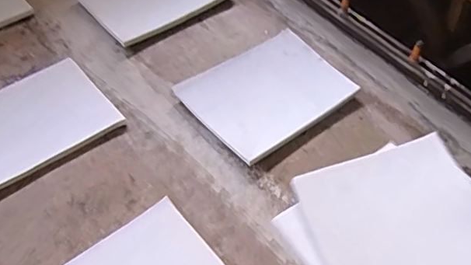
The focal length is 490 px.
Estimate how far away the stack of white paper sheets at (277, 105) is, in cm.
88.1
